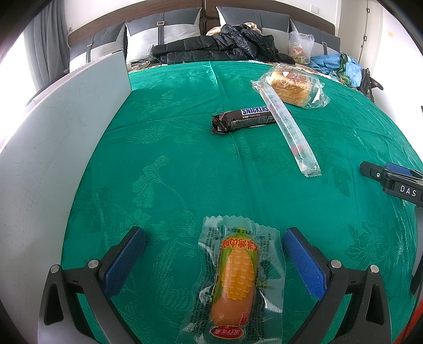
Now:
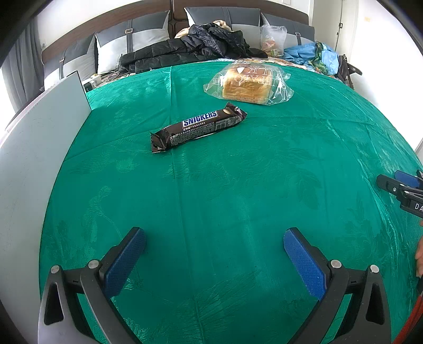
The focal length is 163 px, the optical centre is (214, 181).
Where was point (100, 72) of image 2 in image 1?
[129, 60]
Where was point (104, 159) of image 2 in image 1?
[158, 132]
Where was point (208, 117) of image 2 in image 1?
[262, 110]
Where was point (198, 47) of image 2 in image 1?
[230, 47]
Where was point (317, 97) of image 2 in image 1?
[344, 107]
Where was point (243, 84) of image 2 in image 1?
[287, 87]
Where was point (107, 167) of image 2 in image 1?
[163, 140]
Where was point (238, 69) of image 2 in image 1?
[284, 73]
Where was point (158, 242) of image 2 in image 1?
[225, 209]
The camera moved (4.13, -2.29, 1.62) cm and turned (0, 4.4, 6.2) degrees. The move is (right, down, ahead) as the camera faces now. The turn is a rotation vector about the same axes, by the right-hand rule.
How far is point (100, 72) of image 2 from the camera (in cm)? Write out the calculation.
Match in image 1: (129, 60)
Lens distortion: too large to triangulate
Depth ≈ 70.9 cm
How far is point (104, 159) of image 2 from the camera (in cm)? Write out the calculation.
Match in image 1: (158, 132)
Lens distortion: too large to triangulate
Depth ≈ 15.5 cm
